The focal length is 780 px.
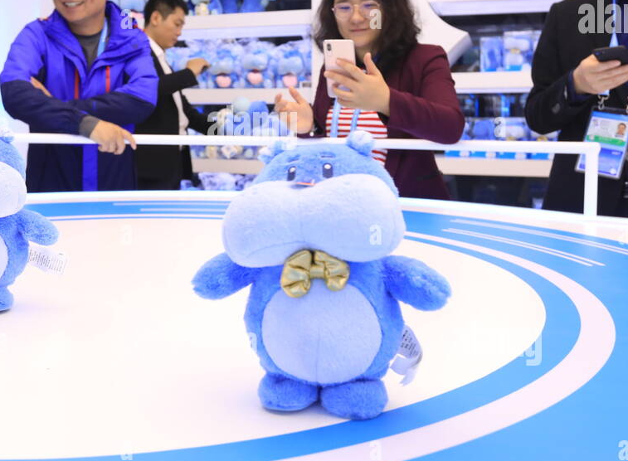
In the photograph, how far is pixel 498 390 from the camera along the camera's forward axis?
69 centimetres

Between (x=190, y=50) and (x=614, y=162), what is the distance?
3.43 m

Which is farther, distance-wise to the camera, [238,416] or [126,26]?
[126,26]

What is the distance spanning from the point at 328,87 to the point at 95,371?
1.72m

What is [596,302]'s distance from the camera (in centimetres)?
103

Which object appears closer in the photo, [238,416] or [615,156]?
[238,416]

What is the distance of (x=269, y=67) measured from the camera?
4.72 m

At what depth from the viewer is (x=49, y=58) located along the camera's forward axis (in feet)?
7.83

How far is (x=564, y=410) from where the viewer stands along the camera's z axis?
65cm

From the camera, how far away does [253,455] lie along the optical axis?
55 cm

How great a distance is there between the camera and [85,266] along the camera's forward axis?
1.22 m

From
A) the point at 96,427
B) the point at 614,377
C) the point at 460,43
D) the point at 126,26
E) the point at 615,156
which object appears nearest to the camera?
the point at 96,427

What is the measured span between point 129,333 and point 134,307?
4.8 inches

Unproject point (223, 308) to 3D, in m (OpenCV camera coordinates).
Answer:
(-0.11, 0.10, 0.98)

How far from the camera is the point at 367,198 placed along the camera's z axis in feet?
1.97

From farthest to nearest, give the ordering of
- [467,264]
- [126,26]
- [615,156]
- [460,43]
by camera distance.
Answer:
[460,43] > [126,26] > [615,156] > [467,264]

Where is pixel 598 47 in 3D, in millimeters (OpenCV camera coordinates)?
(731, -473, 2037)

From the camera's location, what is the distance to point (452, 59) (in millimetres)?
4425

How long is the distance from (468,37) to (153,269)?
3.42 m

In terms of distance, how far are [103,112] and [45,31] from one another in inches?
13.1

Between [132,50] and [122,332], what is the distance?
1.78 meters

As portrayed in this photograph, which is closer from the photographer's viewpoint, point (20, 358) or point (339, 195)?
point (339, 195)

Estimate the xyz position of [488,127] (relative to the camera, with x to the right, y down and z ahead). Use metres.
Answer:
(0.97, -0.58, 4.43)
